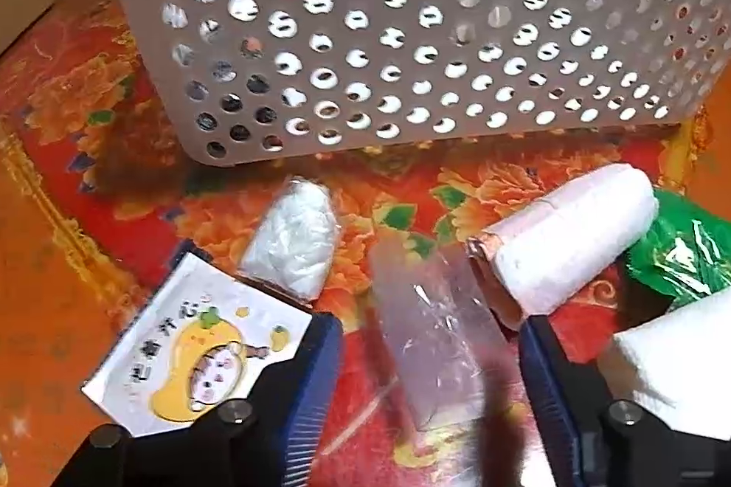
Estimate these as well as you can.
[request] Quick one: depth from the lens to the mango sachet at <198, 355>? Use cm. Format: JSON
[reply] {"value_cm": 14.0}
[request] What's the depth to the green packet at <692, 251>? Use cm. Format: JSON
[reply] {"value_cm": 17.0}
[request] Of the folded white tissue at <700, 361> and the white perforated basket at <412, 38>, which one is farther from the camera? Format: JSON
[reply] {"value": "white perforated basket"}
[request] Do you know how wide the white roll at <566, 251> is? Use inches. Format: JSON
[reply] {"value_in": 1.4}
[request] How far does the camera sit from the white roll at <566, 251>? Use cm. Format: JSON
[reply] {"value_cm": 15.1}
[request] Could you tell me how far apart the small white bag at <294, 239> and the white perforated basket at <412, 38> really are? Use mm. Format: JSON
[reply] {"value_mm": 85}
